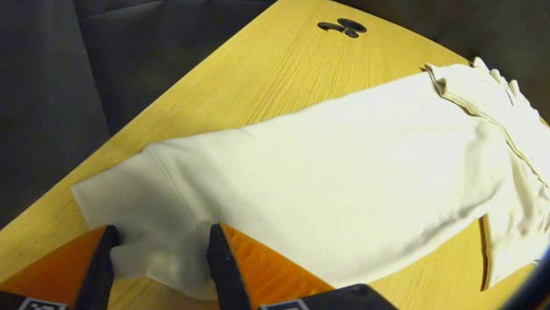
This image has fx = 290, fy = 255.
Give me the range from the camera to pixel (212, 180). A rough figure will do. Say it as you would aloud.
seven inches
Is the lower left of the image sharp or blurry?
Somewhat blurry
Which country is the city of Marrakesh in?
Marrakesh is in Morocco.
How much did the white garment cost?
The photo doesn't show what the garment cost, so I can't tell.
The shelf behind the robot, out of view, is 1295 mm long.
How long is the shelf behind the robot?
1295 mm
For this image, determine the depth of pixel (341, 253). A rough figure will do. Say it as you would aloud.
seven inches
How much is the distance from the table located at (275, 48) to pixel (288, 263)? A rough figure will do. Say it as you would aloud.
twelve inches
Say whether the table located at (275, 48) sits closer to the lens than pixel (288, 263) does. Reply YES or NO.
NO
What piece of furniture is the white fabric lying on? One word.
Table
